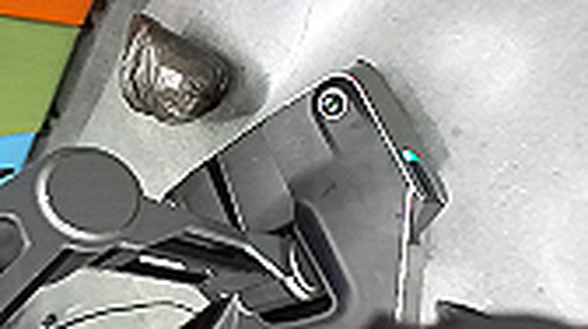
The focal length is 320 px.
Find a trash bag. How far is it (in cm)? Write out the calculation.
Location: (173, 75)
Edge pixels: (125, 54), (214, 103)
Size in the image = √((214 − 125)² + (103 − 54)²) = 102 px
Physical size ≈ 28.1 cm
Depth = focal length × physical size / size in the image = 320 × 28.1 / 102 = 88.2 cm
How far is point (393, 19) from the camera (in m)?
0.762
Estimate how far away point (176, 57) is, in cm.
83.4
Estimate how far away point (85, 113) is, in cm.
137.7
